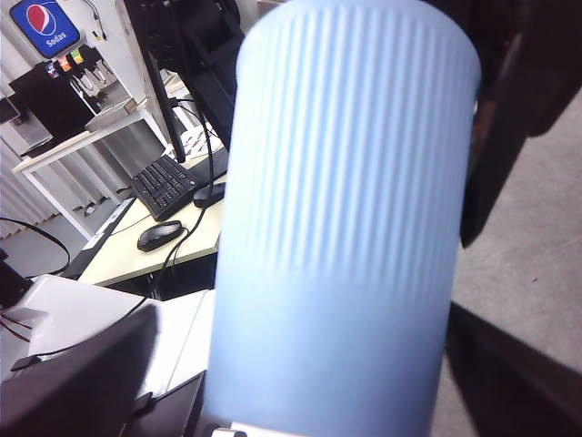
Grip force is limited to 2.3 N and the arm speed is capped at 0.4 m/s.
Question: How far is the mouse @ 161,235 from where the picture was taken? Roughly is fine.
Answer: 89 cm

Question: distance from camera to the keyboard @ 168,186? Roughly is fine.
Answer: 108 cm

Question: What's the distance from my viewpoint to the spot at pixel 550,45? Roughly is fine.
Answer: 11 cm

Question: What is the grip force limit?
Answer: The grip force limit is 2.3 N.

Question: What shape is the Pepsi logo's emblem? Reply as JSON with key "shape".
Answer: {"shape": "circle"}

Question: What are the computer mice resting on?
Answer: The computer mice are resting on a desk.

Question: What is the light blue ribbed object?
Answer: A plastic cup

